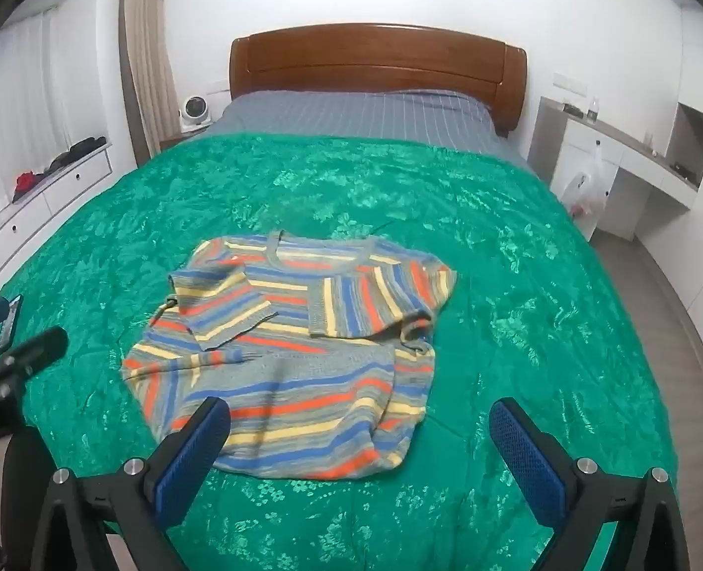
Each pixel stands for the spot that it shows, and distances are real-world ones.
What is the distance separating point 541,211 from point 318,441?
69.8 cm

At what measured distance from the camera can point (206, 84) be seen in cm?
171.9

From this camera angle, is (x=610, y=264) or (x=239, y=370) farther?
(x=610, y=264)

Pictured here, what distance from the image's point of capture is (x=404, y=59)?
139.8 cm

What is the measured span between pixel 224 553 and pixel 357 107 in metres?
1.623

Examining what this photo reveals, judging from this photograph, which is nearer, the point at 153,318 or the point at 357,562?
the point at 357,562

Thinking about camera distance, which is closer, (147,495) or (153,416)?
(147,495)

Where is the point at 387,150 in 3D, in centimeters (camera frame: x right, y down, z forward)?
(11.3, -43.5, 90.8)

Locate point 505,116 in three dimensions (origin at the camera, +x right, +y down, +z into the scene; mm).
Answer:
(901, -1032, 1463)

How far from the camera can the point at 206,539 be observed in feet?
0.588

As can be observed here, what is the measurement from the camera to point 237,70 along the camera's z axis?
5.084 feet

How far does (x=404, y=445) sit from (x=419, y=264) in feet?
0.848

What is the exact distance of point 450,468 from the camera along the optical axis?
0.757 feet

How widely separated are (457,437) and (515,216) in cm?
52.7

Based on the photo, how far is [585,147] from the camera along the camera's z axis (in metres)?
1.168

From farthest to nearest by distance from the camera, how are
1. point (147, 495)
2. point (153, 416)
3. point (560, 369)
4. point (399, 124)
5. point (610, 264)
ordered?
point (610, 264) > point (399, 124) > point (560, 369) > point (153, 416) > point (147, 495)

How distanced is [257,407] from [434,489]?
0.178m

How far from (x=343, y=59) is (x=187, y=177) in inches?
50.75

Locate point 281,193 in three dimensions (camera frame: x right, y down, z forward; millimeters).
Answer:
(-155, -205, 646)

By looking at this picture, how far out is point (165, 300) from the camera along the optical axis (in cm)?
38.7

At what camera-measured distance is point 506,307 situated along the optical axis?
0.398 metres

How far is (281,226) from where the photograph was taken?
54.2 cm

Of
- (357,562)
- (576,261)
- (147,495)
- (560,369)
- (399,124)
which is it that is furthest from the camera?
(399,124)
